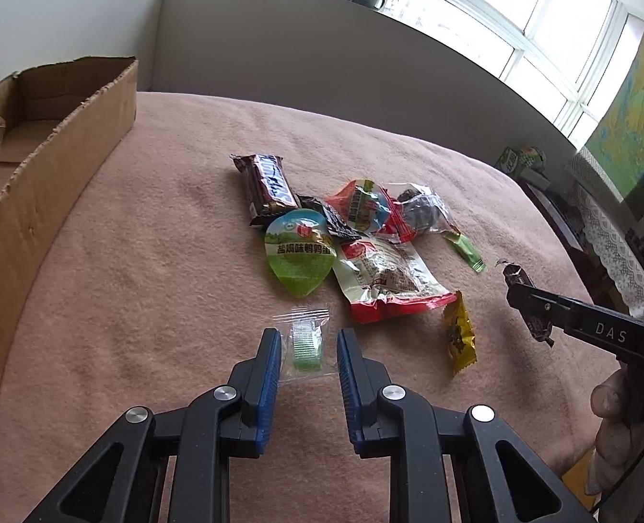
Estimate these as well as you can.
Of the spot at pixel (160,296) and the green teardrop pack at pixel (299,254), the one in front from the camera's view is the spot at pixel (160,296).
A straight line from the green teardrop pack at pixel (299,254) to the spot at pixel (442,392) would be 0.114 m long.
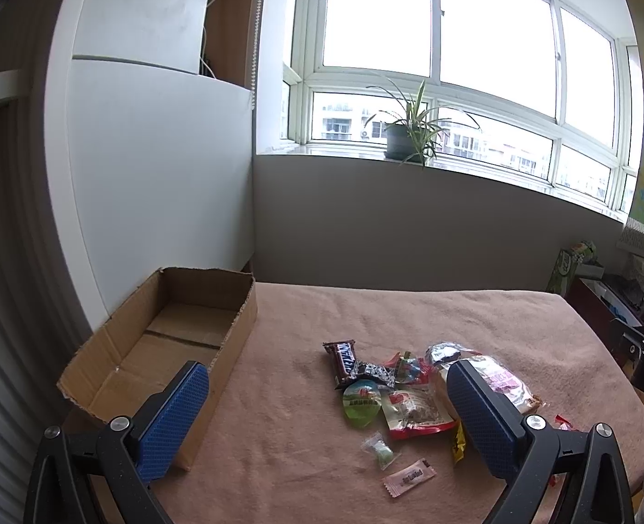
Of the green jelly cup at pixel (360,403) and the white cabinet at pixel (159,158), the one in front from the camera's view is the green jelly cup.
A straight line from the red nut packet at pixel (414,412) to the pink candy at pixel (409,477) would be 0.070 m long.
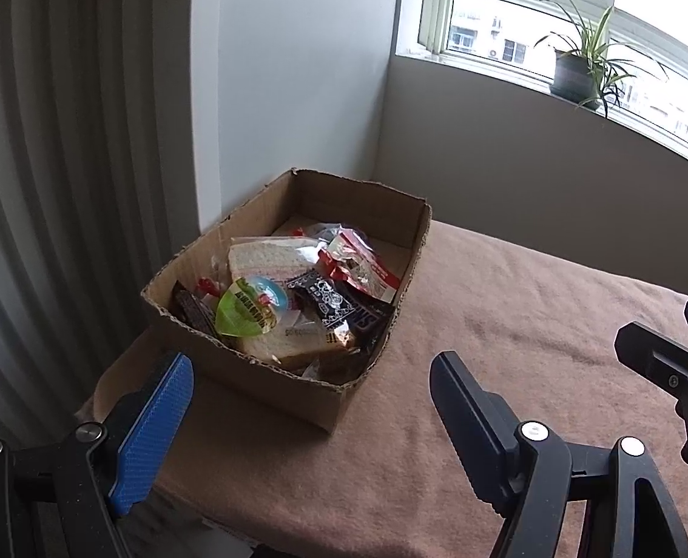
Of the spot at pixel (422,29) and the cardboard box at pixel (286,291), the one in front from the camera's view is the cardboard box at pixel (286,291).
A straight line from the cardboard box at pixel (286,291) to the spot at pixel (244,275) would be 0.034 m long.
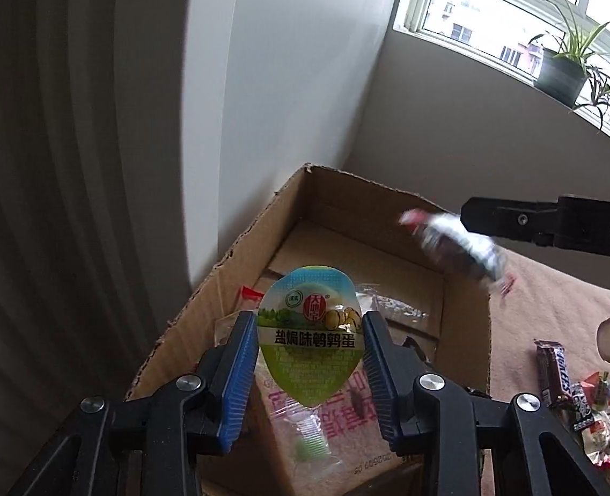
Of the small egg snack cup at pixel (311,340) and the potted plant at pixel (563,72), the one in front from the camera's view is the small egg snack cup.
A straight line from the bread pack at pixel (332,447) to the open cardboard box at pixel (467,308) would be 0.151 m long.
